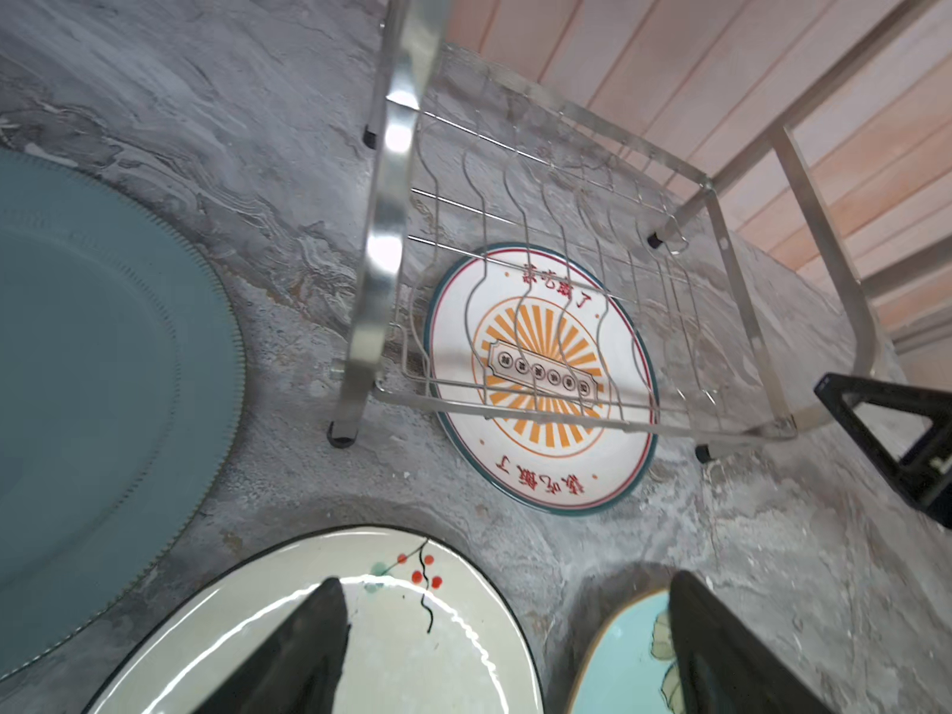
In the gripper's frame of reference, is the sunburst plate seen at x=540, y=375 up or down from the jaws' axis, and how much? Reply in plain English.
The TCP, moving up or down in the tool frame to center on the sunburst plate seen at x=540, y=375, needs to go 6.0 centimeters down.
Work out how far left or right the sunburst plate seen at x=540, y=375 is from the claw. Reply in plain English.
Seen from the wrist camera, the sunburst plate seen at x=540, y=375 is offset from the fingertips by 2.5 centimeters right.
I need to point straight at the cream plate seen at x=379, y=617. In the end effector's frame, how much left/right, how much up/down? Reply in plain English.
In the gripper's own frame, pointing the fingers straight at the cream plate seen at x=379, y=617 calls for a shift of 6.3 centimeters left and 10.5 centimeters down.
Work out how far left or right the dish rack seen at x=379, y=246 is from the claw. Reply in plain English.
Seen from the wrist camera, the dish rack seen at x=379, y=246 is offset from the fingertips by 4.1 centimeters left.
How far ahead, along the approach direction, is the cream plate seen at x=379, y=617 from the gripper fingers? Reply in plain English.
For the fingertips to be even with the cream plate seen at x=379, y=617, the arm must advance 6.1 centimeters.
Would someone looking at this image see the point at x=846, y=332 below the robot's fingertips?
No.
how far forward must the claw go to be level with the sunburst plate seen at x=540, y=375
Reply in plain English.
The fingertips would draw even with the sunburst plate seen at x=540, y=375 after a forward move of 21.2 centimeters.
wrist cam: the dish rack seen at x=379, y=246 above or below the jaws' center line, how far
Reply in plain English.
The gripper's vertical error to the dish rack seen at x=379, y=246, expressed in its own frame, is 6.2 centimeters up.
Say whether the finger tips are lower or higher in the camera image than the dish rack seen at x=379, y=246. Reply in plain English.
The finger tips are lower in the camera image.
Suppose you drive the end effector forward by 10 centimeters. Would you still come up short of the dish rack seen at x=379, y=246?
no
